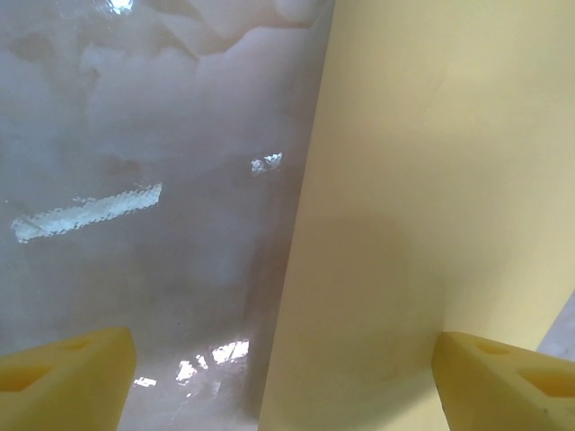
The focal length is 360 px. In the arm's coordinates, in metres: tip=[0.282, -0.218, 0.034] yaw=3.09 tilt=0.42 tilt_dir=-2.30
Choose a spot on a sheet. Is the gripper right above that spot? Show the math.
Sheet: at (431, 180)
Spot straight below the gripper: (266, 315)
Gap right in the image ≈ 0.047 m
Gap up in the image ≈ 0.044 m
Image right, in the arm's axes = (cos(yaw), sin(yaw)) = (cos(3.09), sin(3.09)) = (-0.999, 0.052)
Image up, in the arm's axes = (-sin(yaw), cos(yaw)) = (-0.052, -0.999)
Move = gap right × image right + gap up × image up = 0.047 × (-0.999, 0.052) + 0.044 × (-0.052, -0.999) = (-0.049, -0.042) m
New position = tip + move = (0.282, -0.218) + (-0.049, -0.042) = (0.233, -0.260) m
Distance to move = √((-0.049)² + (-0.042)²) = 0.065 m
Lined up (within 0.02 m)? 0.065 ≥ 0.02, so no
